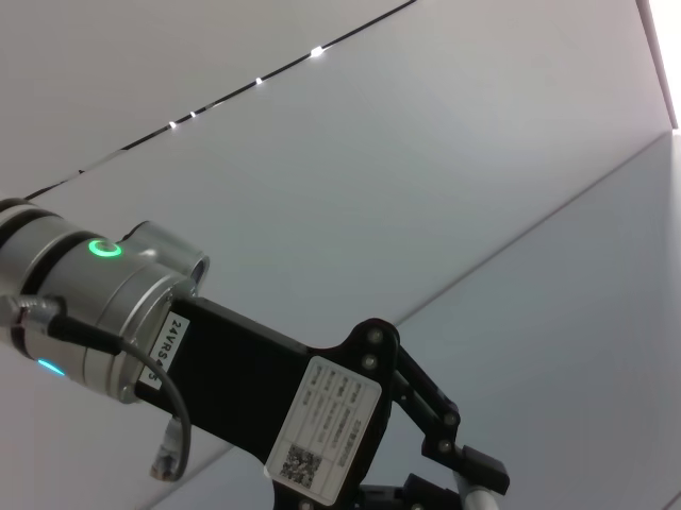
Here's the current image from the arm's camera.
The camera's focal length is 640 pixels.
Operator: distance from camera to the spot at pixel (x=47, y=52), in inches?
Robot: Around 23.8 in.
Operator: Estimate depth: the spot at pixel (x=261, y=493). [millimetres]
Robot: Estimated at 670 mm.
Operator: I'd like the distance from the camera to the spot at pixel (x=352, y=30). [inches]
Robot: The spot at pixel (x=352, y=30) sits about 29.7 in away.
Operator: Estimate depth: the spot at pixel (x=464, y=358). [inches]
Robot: Estimated at 29.5 in.
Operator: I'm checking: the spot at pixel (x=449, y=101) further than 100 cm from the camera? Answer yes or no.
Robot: no
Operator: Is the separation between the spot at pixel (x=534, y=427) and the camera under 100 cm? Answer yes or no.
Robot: yes
